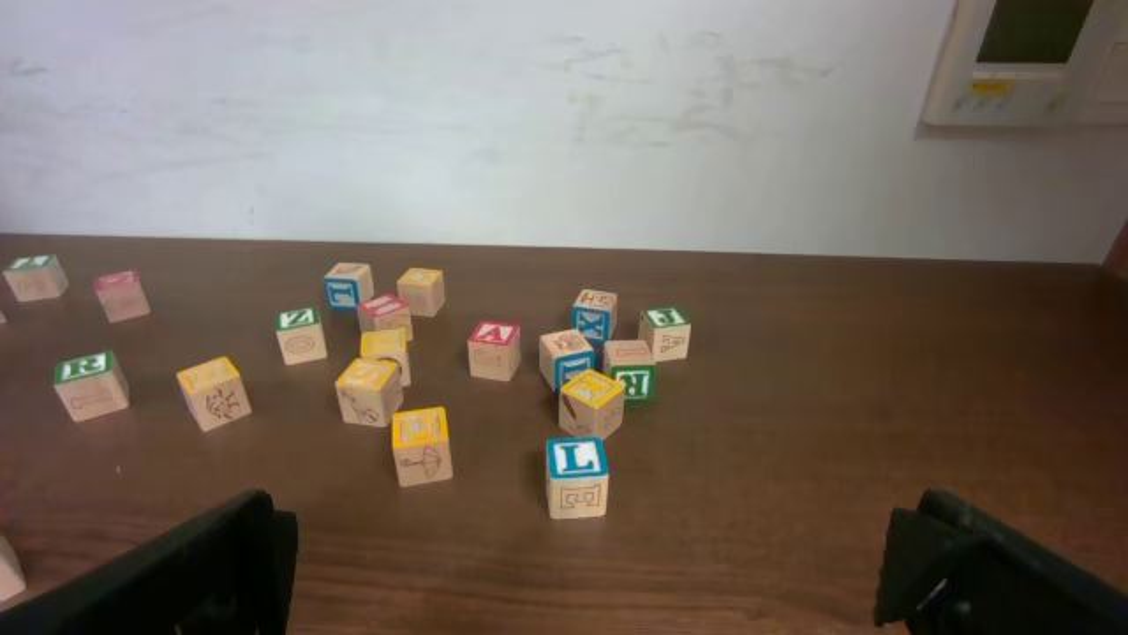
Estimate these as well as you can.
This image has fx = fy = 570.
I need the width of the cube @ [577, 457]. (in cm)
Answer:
3.2 centimetres
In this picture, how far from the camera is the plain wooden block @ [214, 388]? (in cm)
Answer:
36.3 centimetres
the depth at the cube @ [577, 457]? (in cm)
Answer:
30.5 centimetres
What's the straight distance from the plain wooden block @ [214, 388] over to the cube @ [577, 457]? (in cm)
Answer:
23.9 centimetres
